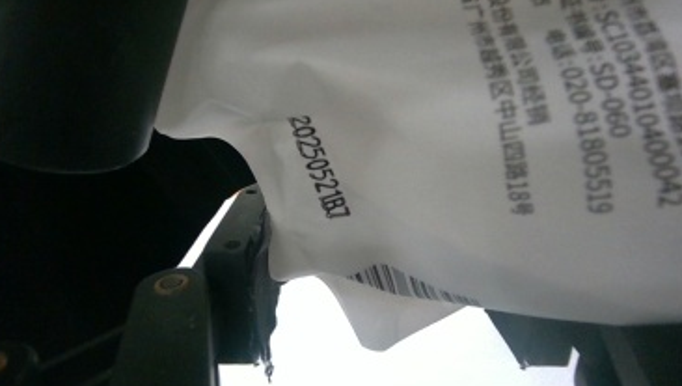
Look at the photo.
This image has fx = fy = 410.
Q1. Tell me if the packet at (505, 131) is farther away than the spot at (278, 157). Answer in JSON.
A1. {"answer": false}

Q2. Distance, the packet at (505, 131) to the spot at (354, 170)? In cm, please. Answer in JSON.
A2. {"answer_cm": 2.5}

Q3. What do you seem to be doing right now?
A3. I seem to be handling a white packet with my gripper.

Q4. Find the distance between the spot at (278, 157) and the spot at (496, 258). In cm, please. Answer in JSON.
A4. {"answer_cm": 4.2}

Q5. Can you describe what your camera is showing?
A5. A white packet with Chinese text, a printed number code and a partly visible barcode fills much of the view, with dark gripper parts around it and a bright background below.

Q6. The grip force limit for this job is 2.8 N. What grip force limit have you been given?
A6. My grip force limit is 2.8 N.

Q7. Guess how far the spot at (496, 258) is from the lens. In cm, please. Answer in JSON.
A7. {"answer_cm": 6.1}

